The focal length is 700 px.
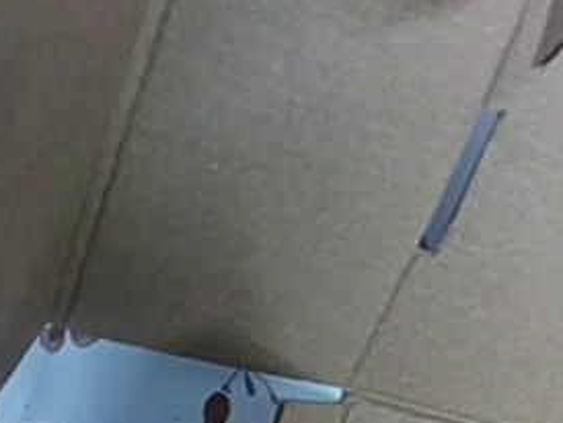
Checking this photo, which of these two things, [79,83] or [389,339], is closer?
[79,83]

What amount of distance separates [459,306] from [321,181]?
0.133 ft

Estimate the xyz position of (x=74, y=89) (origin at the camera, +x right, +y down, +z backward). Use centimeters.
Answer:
(-2.8, -1.7, -9.0)

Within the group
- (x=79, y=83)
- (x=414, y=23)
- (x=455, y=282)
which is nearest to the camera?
(x=79, y=83)

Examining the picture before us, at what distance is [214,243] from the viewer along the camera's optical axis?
0.412ft

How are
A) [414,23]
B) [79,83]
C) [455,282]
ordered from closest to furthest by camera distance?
[79,83]
[414,23]
[455,282]

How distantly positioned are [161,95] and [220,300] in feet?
0.14

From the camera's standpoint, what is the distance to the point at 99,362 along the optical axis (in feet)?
0.45

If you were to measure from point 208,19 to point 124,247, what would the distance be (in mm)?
44

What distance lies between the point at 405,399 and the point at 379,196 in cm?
4.8

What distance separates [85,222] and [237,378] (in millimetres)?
47

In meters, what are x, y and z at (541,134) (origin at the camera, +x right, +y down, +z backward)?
(0.049, -0.014, -0.126)

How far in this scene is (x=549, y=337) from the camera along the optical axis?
14.2cm

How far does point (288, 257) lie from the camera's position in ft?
0.42

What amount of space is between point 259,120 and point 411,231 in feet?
0.12

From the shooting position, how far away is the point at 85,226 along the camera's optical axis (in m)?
0.12

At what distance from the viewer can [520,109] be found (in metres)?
0.12

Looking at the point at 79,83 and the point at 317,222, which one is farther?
the point at 317,222

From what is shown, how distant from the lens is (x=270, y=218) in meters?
0.12

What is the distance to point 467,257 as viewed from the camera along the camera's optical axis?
0.13 m

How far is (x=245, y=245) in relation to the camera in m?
0.13

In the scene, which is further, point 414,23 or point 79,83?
point 414,23

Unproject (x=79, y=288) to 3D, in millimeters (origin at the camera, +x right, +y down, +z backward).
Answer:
(-38, 15, -128)
